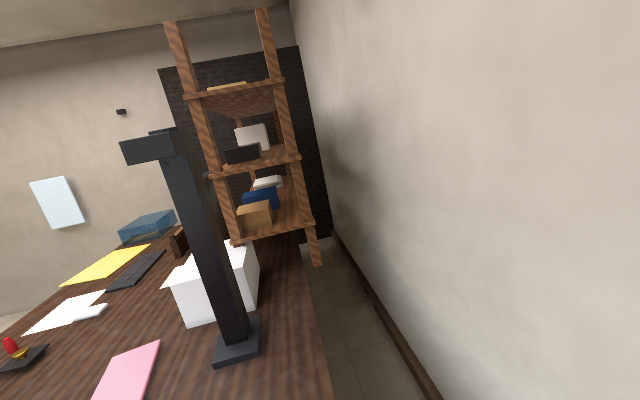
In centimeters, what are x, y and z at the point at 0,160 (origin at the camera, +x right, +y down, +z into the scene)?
(-336.9, -41.7, 281.8)

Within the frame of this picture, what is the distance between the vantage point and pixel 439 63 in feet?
2.459

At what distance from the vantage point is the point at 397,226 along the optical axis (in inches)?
52.84

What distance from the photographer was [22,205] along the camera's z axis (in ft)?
9.688

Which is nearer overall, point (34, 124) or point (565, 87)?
point (565, 87)

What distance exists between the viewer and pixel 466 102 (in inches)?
26.92

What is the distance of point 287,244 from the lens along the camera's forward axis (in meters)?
1.799

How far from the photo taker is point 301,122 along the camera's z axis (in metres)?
3.129

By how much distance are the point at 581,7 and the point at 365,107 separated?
3.328 feet

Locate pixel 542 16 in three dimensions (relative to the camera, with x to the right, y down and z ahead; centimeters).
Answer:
(38.5, -31.7, 46.2)

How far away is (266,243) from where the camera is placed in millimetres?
1886

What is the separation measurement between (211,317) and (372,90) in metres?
1.251

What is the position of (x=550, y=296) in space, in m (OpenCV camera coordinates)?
(0.497, 0.208, 0.576)

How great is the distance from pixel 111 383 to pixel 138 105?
2.880m

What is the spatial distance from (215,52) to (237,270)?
8.956 feet

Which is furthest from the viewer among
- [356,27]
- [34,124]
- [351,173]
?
[34,124]

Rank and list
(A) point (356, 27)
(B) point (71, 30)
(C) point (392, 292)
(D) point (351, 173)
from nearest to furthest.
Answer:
(A) point (356, 27), (C) point (392, 292), (D) point (351, 173), (B) point (71, 30)

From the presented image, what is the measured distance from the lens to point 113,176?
303.7 cm

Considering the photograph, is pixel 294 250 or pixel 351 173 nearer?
pixel 294 250

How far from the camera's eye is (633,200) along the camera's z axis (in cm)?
39.9

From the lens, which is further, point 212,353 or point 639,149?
point 212,353

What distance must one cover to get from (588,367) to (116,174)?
12.610ft

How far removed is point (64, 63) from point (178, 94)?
1126 mm
